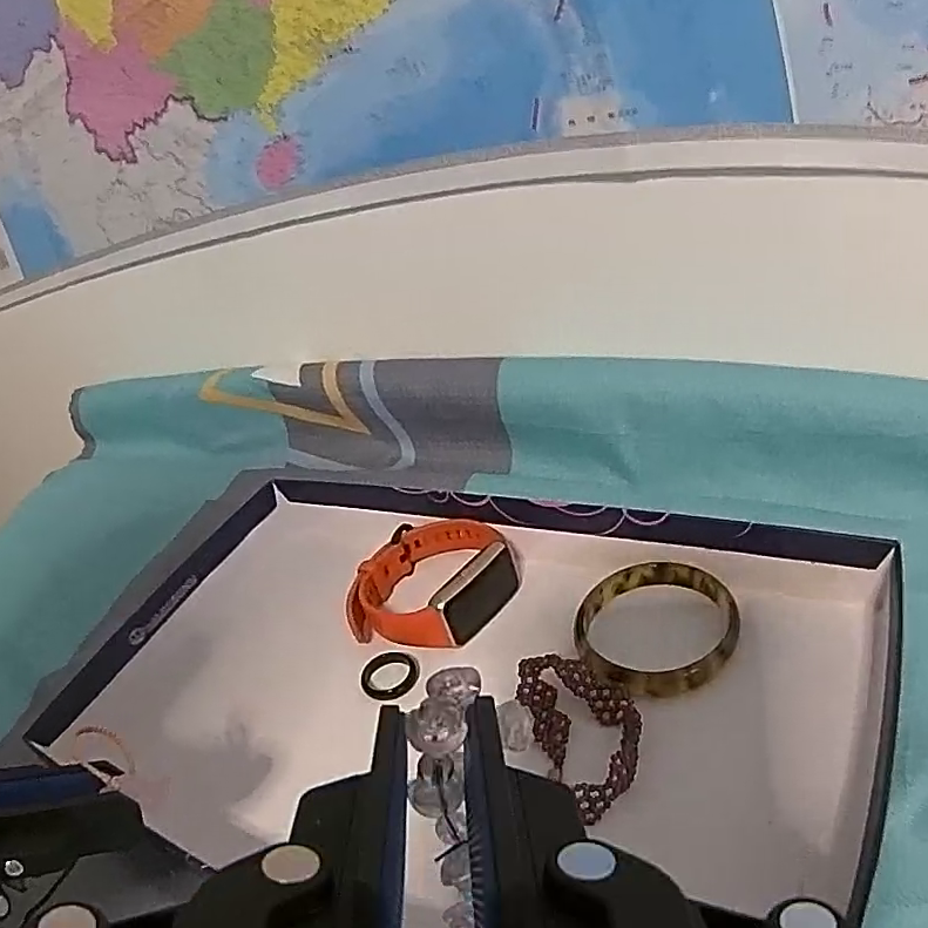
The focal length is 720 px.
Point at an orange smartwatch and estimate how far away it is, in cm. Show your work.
Position in the image: (481, 587)
Edges: (353, 584), (517, 584)
Span in the image = 517 − 353 = 164 px
Actual span ≈ 6.8 cm
Depth = focal length × actual span ÷ span in the image = 720 × 6.8 ÷ 164 = 29.9 cm
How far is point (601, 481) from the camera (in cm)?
36.5
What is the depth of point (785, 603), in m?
0.246
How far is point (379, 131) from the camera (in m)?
0.325
